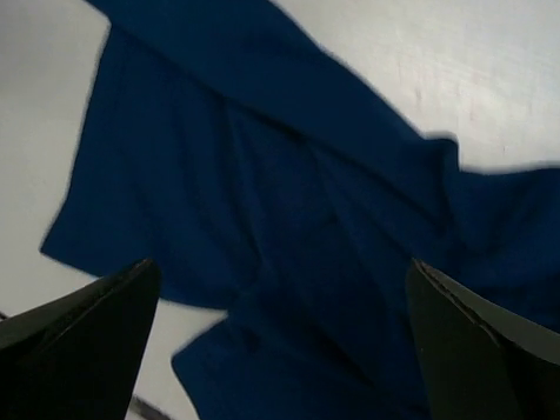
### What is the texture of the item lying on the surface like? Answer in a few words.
Soft, with folds and wrinkles

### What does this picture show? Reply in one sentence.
A crumpled dark blue cloth lies on a pale surface, with two dark gripper fingers in the foreground.

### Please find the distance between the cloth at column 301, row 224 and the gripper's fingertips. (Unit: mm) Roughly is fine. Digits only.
151

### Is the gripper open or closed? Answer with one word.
Open

